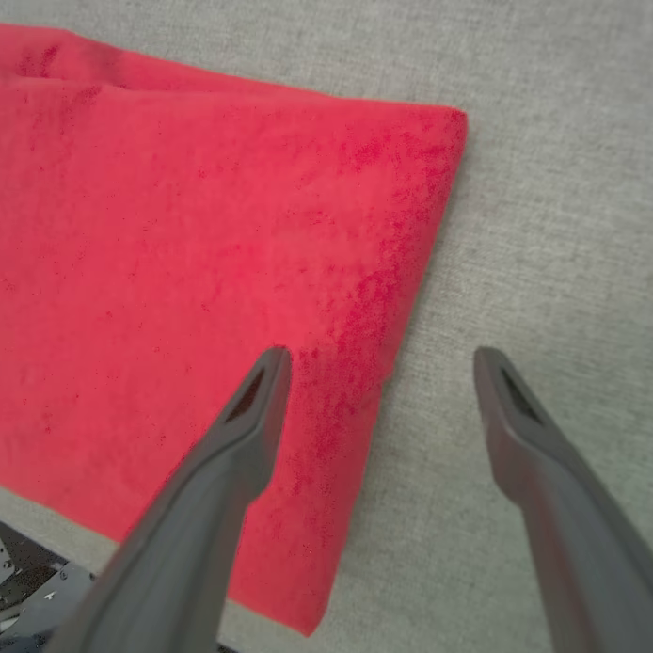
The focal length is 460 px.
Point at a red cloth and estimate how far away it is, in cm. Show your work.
Pixel: (86, 236)
Opposite edges: (25, 496), (156, 58)
Apparent size = √((156 - 25)² + (496 - 58)²) = 457 px
Real size ≈ 15.4 cm
Depth = focal length · real size / apparent size = 460 · 15.4 / 457 = 15.5 cm
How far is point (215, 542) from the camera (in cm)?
6.7
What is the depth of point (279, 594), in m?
0.130
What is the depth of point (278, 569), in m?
0.129
